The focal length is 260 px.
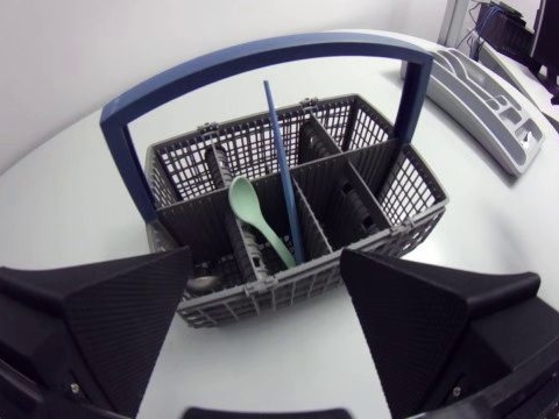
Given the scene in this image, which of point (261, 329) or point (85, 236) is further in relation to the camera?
point (85, 236)

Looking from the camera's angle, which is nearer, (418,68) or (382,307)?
(382,307)

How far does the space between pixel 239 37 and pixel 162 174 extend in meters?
0.51

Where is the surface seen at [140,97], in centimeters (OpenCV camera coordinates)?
(-6.1, -4.9, 9.7)

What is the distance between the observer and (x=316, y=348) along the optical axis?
22.9 cm

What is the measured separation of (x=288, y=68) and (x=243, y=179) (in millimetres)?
426

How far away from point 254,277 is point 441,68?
0.58 metres

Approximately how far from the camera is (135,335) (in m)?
0.06

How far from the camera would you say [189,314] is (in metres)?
0.15

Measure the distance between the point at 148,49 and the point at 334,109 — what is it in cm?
45.3

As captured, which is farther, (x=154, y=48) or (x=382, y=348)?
(x=154, y=48)

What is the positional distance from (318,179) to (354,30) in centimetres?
72.0

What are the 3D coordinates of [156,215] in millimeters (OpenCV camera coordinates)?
(-85, 5, 169)

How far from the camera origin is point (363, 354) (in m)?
0.22

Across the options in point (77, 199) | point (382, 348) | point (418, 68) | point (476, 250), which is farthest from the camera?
point (77, 199)

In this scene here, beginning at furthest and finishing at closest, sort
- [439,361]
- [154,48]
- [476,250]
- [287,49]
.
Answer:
[154,48] → [476,250] → [287,49] → [439,361]

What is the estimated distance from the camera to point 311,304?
25.4cm

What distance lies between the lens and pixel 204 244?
22.6cm

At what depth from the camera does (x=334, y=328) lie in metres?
0.24

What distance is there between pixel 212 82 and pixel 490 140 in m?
0.47

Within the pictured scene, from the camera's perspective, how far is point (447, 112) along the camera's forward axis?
42.2 cm

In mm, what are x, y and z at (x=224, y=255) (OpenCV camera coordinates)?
(-55, 47, 259)

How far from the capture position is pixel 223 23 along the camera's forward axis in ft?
1.61
